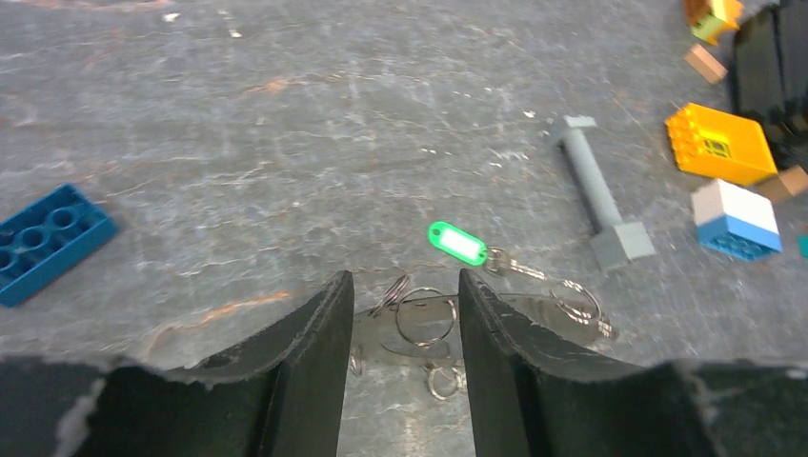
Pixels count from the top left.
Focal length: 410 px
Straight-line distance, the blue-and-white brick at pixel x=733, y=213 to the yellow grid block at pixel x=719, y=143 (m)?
About 0.13 m apart.

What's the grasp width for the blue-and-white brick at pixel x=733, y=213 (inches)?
Around 3 in across.

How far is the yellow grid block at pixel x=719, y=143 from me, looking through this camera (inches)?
Roughly 18 in from the viewpoint.

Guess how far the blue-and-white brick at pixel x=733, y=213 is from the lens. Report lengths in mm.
The blue-and-white brick at pixel x=733, y=213 sits about 380 mm away.

